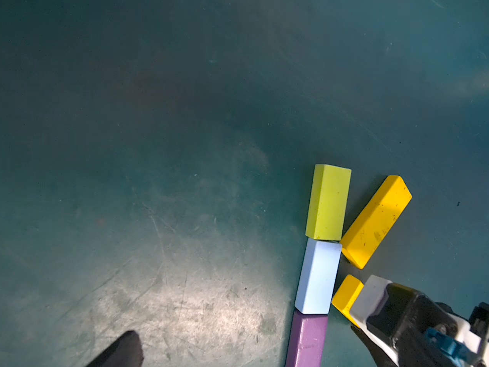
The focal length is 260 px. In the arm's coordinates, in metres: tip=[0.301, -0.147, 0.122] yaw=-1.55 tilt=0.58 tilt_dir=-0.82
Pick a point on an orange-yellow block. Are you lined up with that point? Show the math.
Orange-yellow block: at (375, 220)
Spot straight below the gripper: (207, 239)
Offset right in the picture ≈ 0.152 m
Offset up in the picture ≈ 0.000 m
Picture right, in the arm's axes = (cos(yaw), sin(yaw)) = (cos(-1.55), sin(-1.55)) = (0.021, -1.000)
Picture up, in the arm's axes = (-sin(yaw), cos(yaw)) = (1.000, 0.021)
Move = offset right × picture right + offset up × picture up = 0.152 × (0.021, -1.000) + 0.000 × (1.000, 0.021) = (0.003, -0.152) m
Goal = tip + move = (0.301, -0.147) + (0.003, -0.152) = (0.304, -0.299) m
Distance to move = √(0.003² + (-0.152)²) = 0.152 m
Lined up (within 0.02 m)? 0.152 ≥ 0.02, so no
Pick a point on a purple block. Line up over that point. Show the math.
Purple block: at (308, 325)
Spot straight below the gripper: (207, 239)
Offset right in the picture ≈ 0.081 m
Offset up in the picture ≈ -0.079 m
Picture right, in the arm's axes = (cos(yaw), sin(yaw)) = (cos(-1.55), sin(-1.55)) = (0.021, -1.000)
Picture up, in the arm's axes = (-sin(yaw), cos(yaw)) = (1.000, 0.021)
Move = offset right × picture right + offset up × picture up = 0.081 × (0.021, -1.000) + (-0.079) × (1.000, 0.021) = (-0.077, -0.083) m
Goal = tip + move = (0.301, -0.147) + (-0.077, -0.083) = (0.224, -0.230) m
Distance to move = √((-0.077)² + (-0.083)²) = 0.113 m
Lined up before the move (within 0.02 m)? 0.113 ≥ 0.02, so no
